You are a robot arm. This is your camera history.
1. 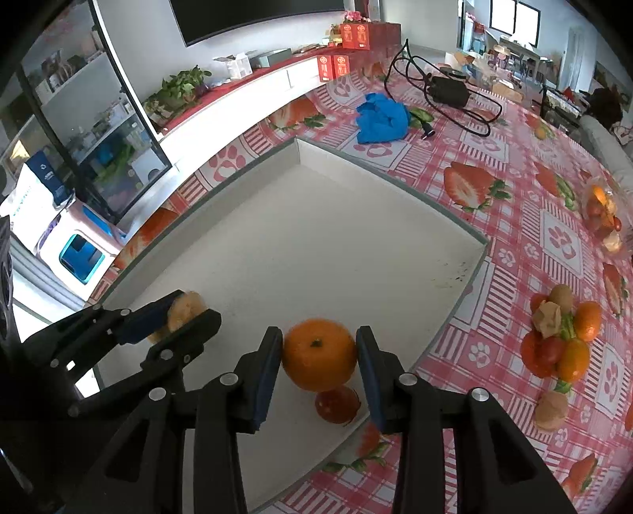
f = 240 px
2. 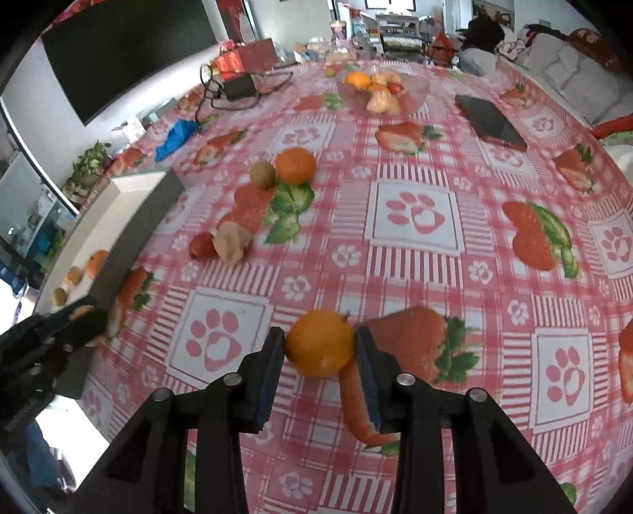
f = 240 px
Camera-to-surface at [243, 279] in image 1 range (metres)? 0.19 m
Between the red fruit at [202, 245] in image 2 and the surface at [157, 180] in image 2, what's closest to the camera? the red fruit at [202, 245] in image 2
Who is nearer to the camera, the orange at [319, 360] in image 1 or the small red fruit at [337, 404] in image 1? the orange
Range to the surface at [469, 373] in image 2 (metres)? 0.11 m
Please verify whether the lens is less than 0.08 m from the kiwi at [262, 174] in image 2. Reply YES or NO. NO
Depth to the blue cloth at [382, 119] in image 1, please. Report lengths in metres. 0.27 m
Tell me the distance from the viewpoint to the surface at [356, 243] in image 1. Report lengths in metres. 0.19 m
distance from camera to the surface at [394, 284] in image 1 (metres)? 0.17 m
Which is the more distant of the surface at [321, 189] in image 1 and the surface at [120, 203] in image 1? the surface at [120, 203] in image 1
